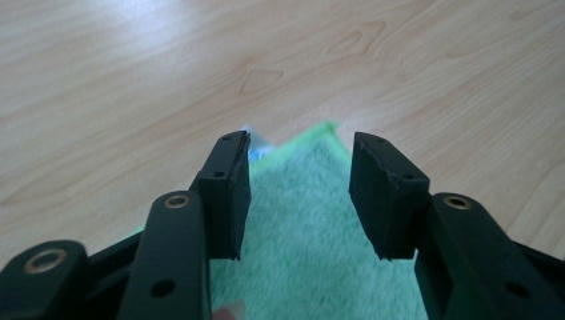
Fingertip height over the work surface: 46 millimeters
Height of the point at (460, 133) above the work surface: 0 millimeters
